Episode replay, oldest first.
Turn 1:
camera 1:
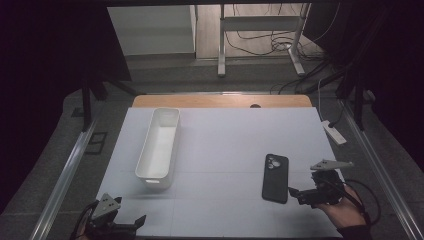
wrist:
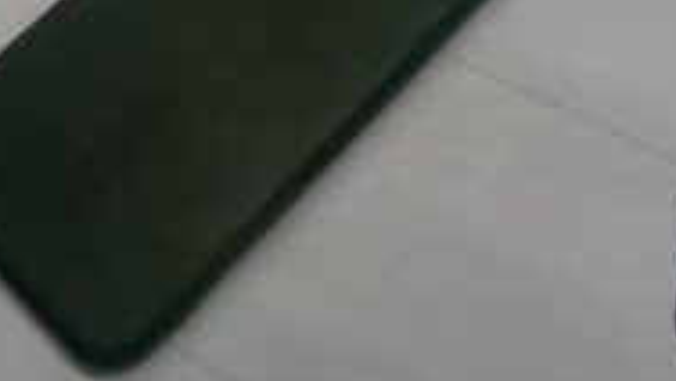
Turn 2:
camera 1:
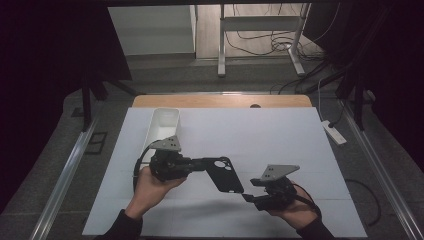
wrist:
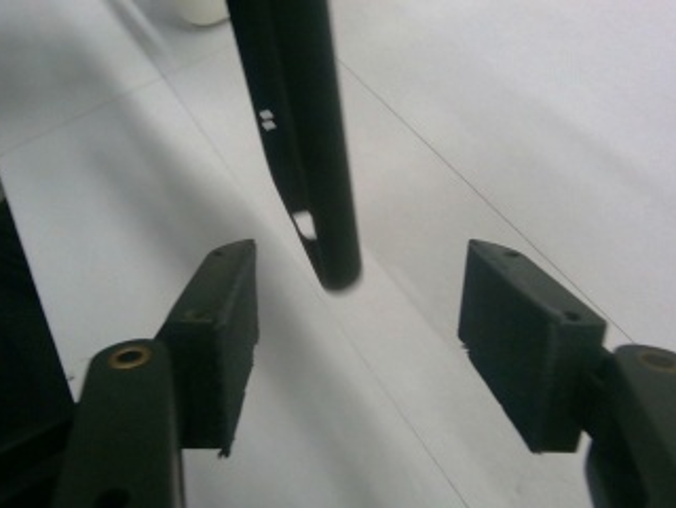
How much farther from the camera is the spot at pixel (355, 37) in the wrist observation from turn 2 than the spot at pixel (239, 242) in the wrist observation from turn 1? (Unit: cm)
11.0

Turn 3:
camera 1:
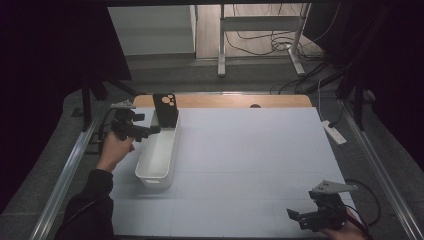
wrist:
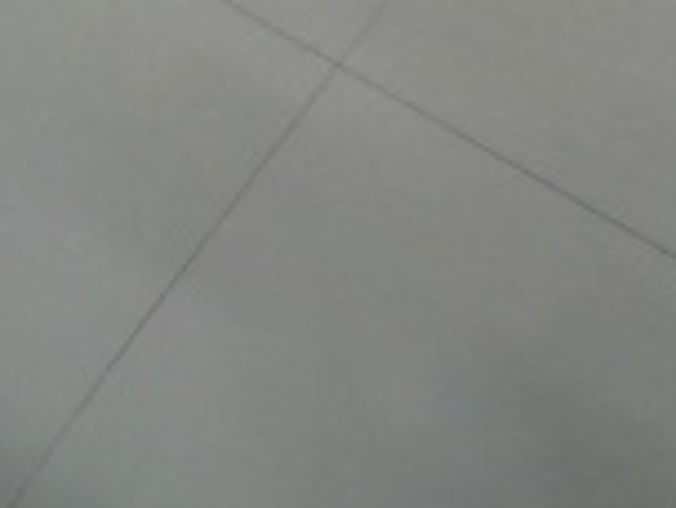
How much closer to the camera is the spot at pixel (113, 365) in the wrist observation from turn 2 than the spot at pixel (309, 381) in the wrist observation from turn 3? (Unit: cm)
10.1

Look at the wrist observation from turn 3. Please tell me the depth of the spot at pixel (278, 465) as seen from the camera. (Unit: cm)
16.4

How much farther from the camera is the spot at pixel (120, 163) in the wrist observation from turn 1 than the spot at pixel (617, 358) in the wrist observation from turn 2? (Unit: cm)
10.6

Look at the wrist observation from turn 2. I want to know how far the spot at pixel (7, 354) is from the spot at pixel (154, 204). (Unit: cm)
9.8

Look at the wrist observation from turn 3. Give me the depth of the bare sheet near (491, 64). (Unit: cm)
17.9

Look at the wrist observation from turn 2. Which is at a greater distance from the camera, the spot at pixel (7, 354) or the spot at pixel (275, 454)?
spot at pixel (7, 354)

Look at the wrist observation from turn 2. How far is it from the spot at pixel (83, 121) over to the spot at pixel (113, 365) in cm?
24.6

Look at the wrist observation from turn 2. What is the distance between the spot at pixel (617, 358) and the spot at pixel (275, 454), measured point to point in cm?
13.6

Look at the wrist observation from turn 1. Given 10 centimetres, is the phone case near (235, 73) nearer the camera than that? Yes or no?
no

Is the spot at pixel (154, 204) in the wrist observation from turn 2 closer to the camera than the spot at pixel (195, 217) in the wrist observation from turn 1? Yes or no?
no

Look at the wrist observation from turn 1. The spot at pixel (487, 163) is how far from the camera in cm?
18.9

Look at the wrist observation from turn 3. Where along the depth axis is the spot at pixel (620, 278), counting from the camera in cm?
16.3

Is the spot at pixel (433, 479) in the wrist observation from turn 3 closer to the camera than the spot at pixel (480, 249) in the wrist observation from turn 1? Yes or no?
yes

